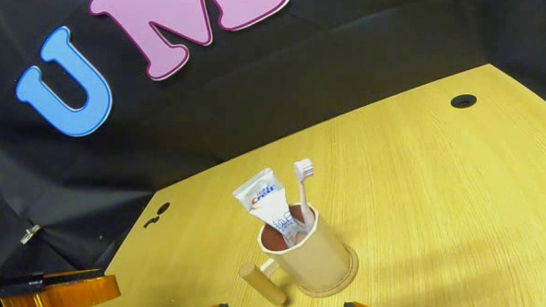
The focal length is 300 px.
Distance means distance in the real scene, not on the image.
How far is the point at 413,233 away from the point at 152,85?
64.3cm

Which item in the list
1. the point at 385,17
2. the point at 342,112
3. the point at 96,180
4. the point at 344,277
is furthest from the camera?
the point at 96,180

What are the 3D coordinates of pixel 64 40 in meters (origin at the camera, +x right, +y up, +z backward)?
(-0.511, 0.337, -0.550)

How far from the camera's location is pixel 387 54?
1.871 ft

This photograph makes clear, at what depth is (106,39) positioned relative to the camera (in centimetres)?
56.5

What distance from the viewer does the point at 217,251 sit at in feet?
1.66

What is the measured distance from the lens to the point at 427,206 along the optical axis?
13.28 inches

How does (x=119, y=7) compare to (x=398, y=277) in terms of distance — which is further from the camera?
(x=119, y=7)

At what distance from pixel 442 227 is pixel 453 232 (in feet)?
0.06

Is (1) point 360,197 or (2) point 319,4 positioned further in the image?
(2) point 319,4

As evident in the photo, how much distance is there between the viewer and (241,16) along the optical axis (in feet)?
1.77

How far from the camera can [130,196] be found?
0.90m

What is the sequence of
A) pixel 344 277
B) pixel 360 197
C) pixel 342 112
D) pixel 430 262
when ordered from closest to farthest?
1. pixel 430 262
2. pixel 344 277
3. pixel 360 197
4. pixel 342 112

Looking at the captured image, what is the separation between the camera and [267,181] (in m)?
0.30

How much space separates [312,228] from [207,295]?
258 mm

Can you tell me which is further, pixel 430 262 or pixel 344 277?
pixel 344 277

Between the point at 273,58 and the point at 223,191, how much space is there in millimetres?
363

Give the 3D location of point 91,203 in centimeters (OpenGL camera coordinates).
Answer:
(-64.7, -18.6, -90.1)

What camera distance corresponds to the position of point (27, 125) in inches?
28.11

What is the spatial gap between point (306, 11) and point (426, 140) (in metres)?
0.36

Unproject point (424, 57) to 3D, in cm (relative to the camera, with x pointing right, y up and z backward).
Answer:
(32.9, 24.6, -55.9)

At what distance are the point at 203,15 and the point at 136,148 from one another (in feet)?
1.54

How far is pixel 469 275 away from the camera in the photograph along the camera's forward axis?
22.5 centimetres
